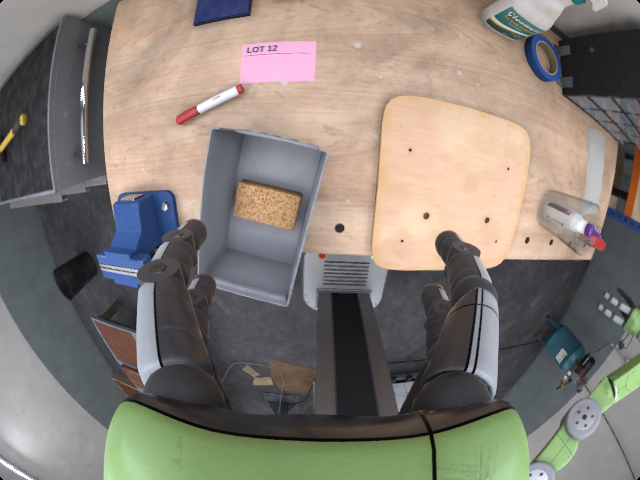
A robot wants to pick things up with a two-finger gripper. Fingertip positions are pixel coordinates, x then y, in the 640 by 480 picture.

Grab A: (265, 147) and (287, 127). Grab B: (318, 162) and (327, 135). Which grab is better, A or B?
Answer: A

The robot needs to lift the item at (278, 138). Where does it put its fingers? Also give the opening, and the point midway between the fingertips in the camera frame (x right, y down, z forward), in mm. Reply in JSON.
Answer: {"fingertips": [[269, 120], [285, 155]], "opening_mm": 61, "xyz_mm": [-64, -155, 336]}

